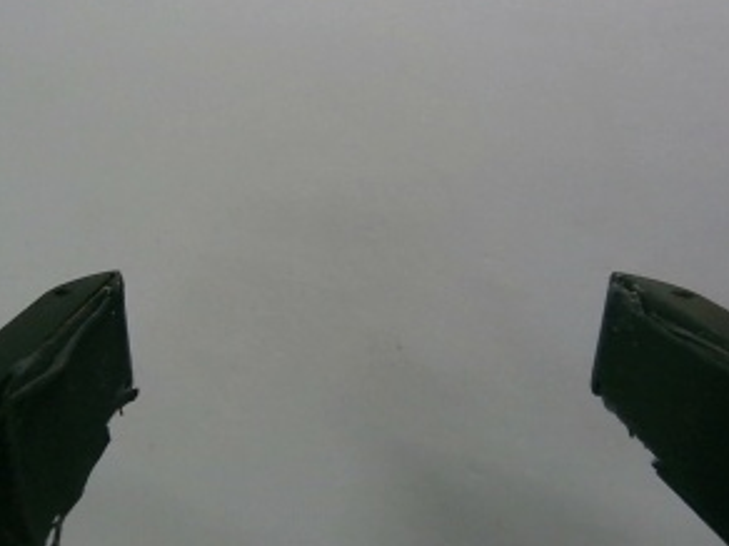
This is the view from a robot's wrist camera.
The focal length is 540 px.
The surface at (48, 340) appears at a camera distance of 2.6 in.
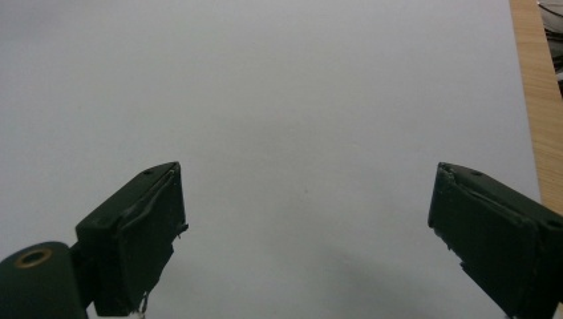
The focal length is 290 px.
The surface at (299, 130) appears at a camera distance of 7.0 in.
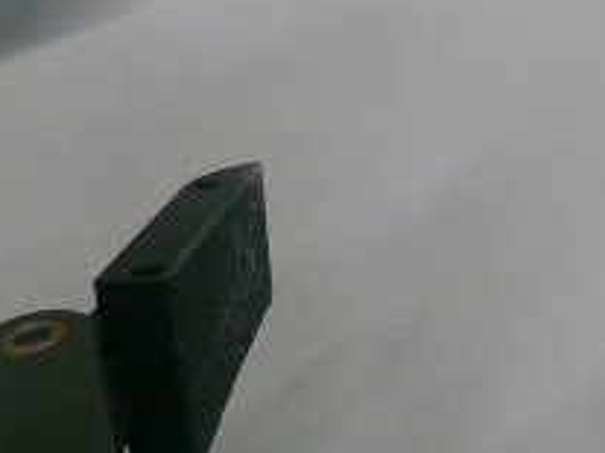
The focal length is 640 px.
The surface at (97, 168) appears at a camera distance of 7.1 in.
